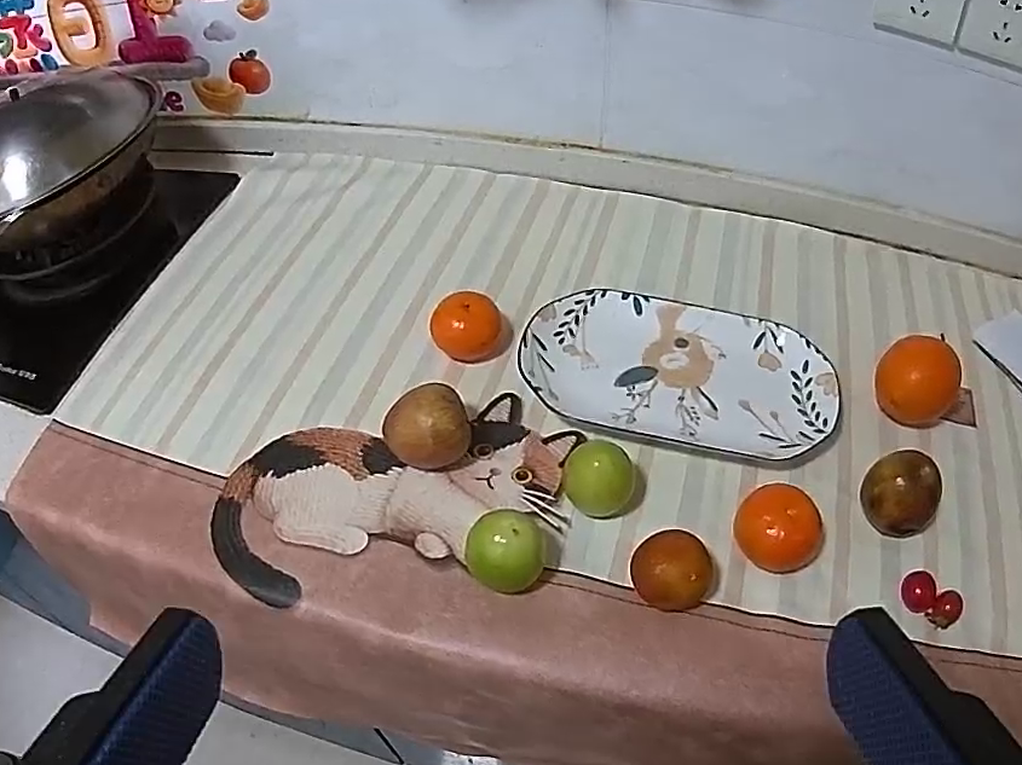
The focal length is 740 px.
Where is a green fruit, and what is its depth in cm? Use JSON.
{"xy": [504, 555], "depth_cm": 48.7}
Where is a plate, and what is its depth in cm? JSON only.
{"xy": [633, 364], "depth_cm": 65.0}
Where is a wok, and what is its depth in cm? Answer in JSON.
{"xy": [28, 167], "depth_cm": 62.3}
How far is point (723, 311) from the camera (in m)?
0.668
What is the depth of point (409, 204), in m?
0.827
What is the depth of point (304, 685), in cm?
60.7
